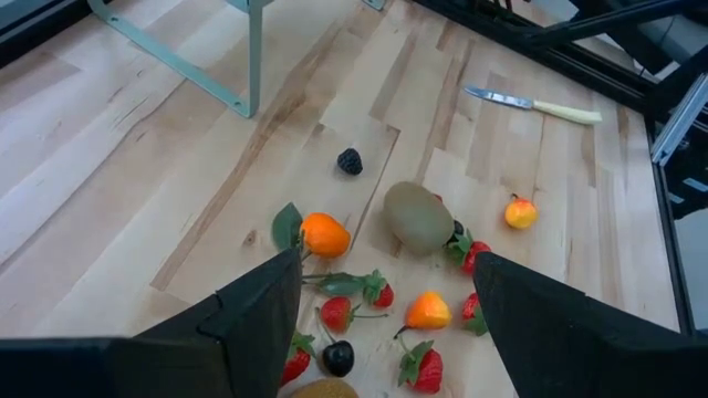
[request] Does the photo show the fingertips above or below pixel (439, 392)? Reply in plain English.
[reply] In the photo, the fingertips are above pixel (439, 392).
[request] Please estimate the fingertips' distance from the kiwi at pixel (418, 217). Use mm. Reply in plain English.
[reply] It measures 209 millimeters.
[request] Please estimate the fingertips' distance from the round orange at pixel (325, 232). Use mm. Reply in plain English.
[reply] It measures 180 millimeters.
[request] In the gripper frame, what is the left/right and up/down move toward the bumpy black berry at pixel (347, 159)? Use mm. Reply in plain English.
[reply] It's 20 millimeters to the left and 26 millimeters down in the gripper's frame.
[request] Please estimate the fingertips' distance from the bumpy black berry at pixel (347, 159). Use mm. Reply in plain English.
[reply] It measures 255 millimeters.
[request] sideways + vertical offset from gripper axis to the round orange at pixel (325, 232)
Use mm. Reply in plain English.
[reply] To center the round orange at pixel (325, 232) on the tool axis, the gripper moves 36 millimeters to the left and 65 millimeters down.
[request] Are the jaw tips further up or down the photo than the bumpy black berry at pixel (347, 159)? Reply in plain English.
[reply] In the photo, the jaw tips appear further down.
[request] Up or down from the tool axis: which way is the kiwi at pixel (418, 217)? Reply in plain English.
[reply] For pointing at the kiwi at pixel (418, 217), the required vertical shift in the end effector's frame is down.
